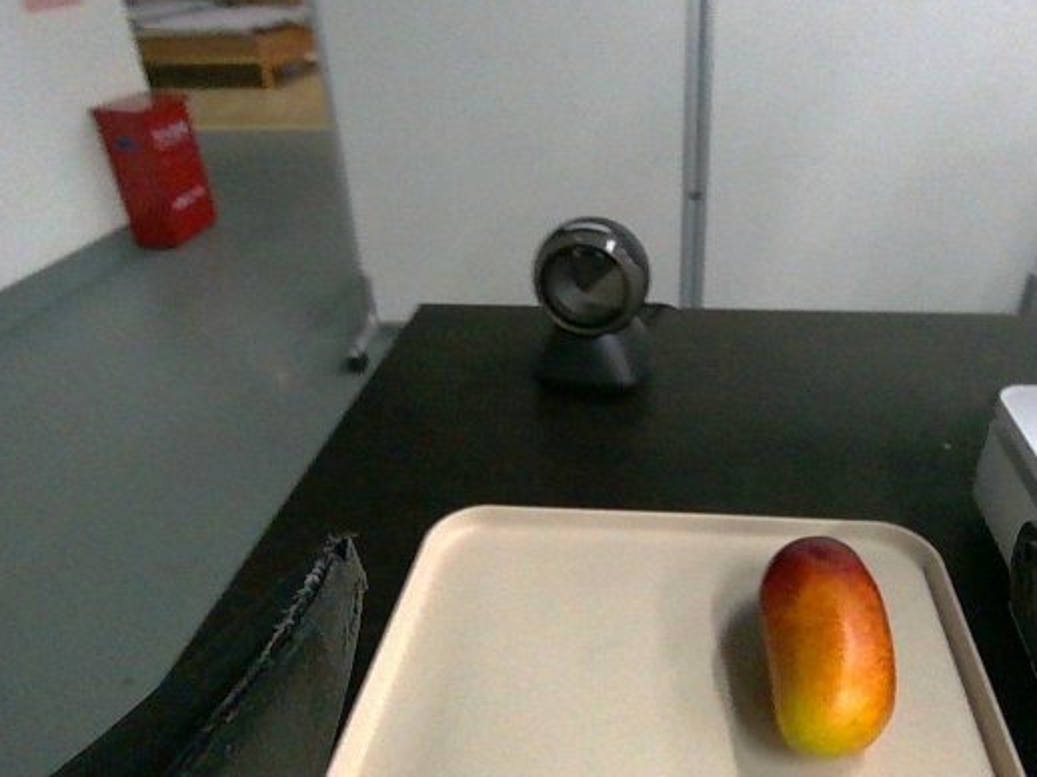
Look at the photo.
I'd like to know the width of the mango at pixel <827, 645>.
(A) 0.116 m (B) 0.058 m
(B)
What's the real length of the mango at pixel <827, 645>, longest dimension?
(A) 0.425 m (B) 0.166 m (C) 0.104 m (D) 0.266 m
(C)
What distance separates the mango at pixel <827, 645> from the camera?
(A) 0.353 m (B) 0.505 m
(A)
